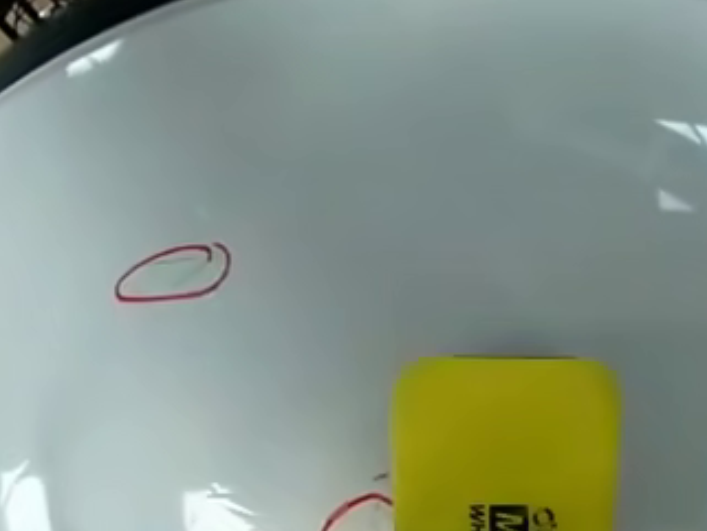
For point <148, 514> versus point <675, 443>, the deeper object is point <148, 514>.
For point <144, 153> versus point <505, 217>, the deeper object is point <144, 153>.
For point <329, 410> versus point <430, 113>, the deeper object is point <430, 113>.
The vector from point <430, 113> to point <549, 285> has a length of 7.2 centimetres.
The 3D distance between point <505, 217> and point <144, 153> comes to 15.0 centimetres.
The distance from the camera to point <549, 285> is 12.7 centimetres.
